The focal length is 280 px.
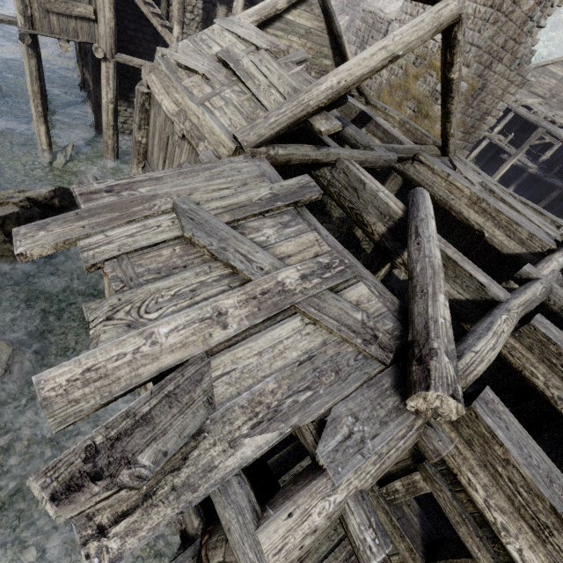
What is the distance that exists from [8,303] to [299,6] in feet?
38.7

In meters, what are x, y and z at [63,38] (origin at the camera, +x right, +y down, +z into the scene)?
(-7.18, -8.02, 9.28)

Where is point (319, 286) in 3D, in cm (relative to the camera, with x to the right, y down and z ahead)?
(45, 6, 329)

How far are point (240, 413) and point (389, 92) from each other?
20.3 m

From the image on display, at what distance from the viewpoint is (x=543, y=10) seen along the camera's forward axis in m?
15.0

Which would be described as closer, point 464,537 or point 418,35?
point 464,537

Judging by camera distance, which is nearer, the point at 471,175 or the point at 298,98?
the point at 298,98

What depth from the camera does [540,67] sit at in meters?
22.0

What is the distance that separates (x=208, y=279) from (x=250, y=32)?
6879 mm

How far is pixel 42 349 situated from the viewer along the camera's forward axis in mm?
7145

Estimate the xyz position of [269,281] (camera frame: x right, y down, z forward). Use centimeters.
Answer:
(-13, 0, 320)

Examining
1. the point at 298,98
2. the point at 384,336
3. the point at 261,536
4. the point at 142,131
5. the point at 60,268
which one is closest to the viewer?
the point at 261,536

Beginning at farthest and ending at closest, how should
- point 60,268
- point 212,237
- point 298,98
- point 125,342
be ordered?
point 60,268, point 298,98, point 212,237, point 125,342

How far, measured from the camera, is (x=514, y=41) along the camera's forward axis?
13562 mm

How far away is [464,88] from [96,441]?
19888mm

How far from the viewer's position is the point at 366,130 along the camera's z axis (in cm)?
990

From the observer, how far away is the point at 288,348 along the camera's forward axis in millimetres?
2891

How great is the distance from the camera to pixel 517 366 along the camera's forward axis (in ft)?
14.9

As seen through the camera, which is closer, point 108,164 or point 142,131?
point 142,131

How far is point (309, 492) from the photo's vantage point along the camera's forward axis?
7.30 ft

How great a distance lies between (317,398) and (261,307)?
1053 mm

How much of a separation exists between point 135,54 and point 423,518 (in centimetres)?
1761

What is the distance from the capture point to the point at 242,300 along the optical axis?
9.87 ft
